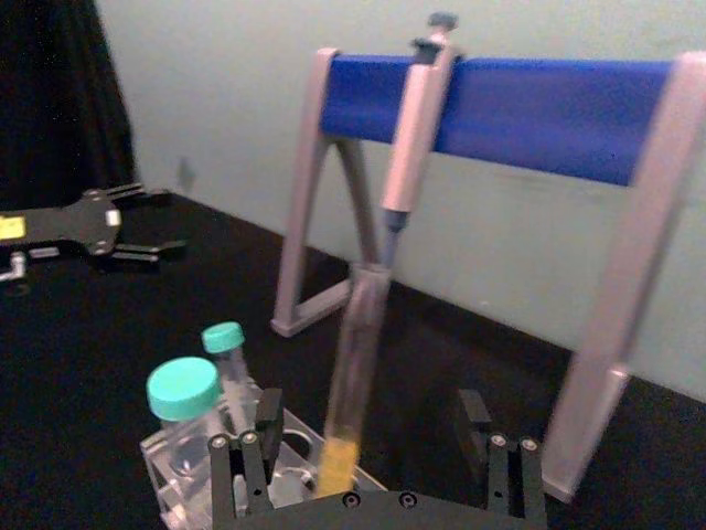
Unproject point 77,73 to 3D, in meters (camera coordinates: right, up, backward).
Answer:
(-0.537, 0.378, -0.848)

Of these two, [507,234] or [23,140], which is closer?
[507,234]

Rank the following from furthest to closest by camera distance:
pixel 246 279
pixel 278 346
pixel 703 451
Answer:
pixel 246 279 > pixel 278 346 > pixel 703 451

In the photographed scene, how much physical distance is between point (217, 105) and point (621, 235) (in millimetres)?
634

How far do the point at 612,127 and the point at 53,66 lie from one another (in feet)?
3.303

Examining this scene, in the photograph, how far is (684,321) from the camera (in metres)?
0.366

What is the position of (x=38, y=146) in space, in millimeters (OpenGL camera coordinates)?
(-630, 240, -869)

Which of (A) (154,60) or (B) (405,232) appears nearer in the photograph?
(B) (405,232)

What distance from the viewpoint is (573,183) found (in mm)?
390

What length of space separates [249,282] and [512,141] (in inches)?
14.87

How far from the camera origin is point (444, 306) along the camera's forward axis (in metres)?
0.511

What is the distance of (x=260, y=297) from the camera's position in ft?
1.736

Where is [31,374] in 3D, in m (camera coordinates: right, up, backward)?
(-0.297, -0.102, -0.401)

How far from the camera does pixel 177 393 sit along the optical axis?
0.205m

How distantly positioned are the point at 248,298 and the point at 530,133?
0.366 m

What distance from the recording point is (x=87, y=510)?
28.2cm

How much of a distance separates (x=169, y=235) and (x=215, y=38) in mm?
311

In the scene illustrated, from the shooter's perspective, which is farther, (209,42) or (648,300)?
(209,42)

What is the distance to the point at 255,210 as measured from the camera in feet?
2.425

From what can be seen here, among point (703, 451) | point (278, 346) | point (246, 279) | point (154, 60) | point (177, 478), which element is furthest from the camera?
point (154, 60)

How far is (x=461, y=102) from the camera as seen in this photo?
0.307 metres

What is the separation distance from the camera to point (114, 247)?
370 mm

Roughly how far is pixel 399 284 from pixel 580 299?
213 millimetres
